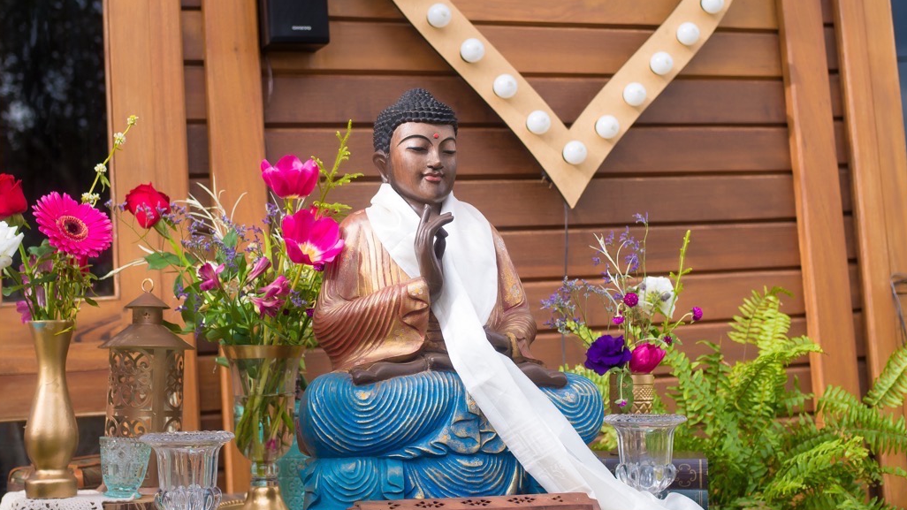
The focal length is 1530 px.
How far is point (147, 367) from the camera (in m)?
2.127
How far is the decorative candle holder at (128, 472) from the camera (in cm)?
206.0
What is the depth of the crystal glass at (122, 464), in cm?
206.0
